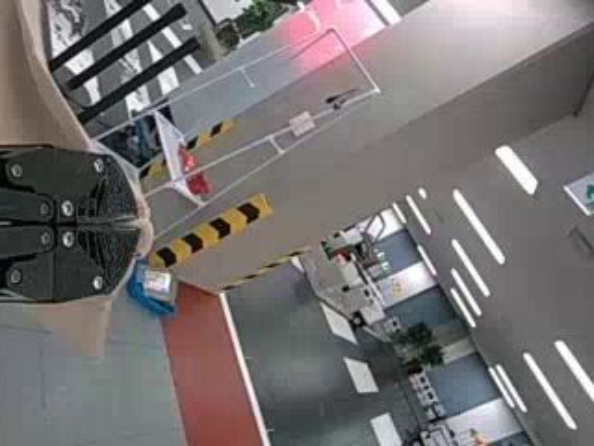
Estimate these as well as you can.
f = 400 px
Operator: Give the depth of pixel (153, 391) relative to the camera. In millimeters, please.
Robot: roughly 1857 mm
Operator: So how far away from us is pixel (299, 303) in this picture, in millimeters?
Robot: roughly 5364 mm
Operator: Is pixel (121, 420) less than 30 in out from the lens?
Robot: no
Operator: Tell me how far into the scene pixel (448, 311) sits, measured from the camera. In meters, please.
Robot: roughly 14.070 m
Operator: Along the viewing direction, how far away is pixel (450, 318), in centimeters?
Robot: roughly 1401.3 cm
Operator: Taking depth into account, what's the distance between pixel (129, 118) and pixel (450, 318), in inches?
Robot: roughly 527.2 in
